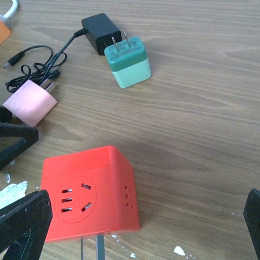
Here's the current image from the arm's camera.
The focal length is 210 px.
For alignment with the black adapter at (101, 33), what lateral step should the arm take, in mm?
58 to the left

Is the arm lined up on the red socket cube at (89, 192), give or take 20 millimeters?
no

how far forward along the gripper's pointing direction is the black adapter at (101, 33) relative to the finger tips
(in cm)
21.3

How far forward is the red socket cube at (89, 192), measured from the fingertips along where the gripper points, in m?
0.039

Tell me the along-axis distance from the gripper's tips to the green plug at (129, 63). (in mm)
156

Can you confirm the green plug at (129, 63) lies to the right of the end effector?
no

